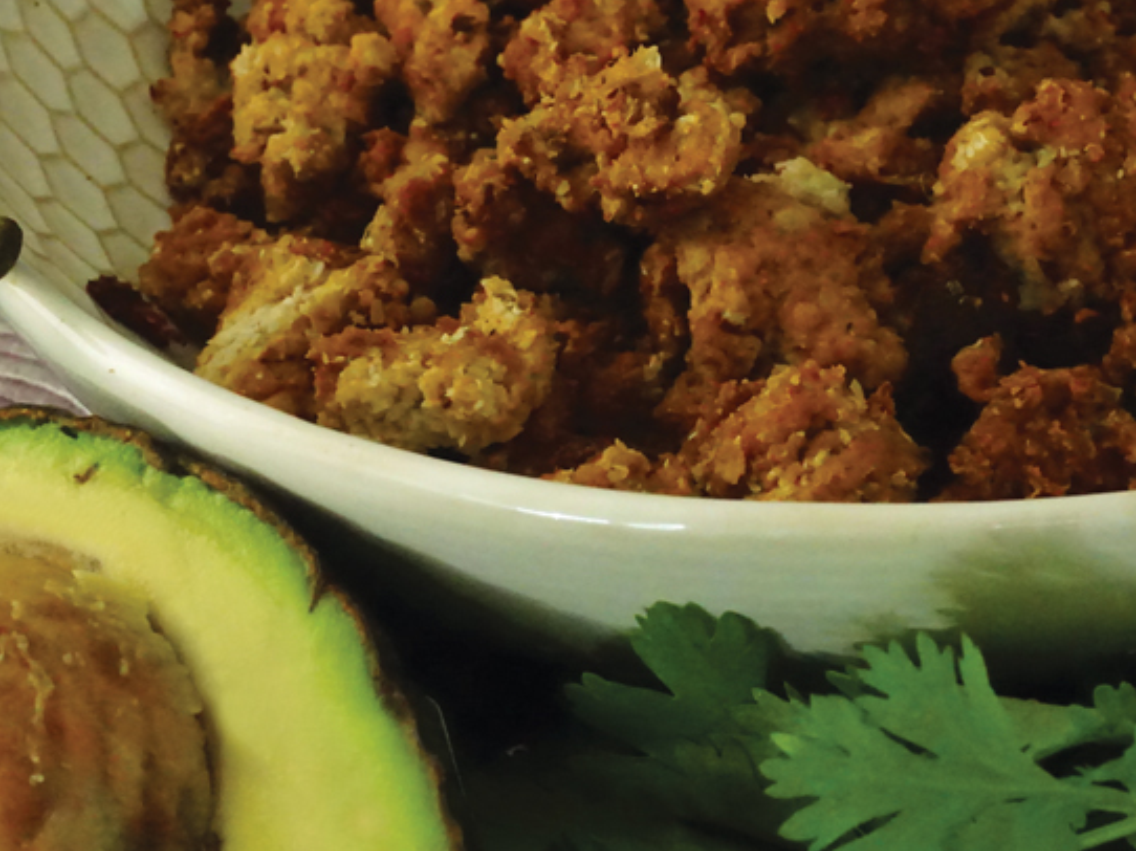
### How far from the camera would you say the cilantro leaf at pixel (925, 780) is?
~220 millimeters

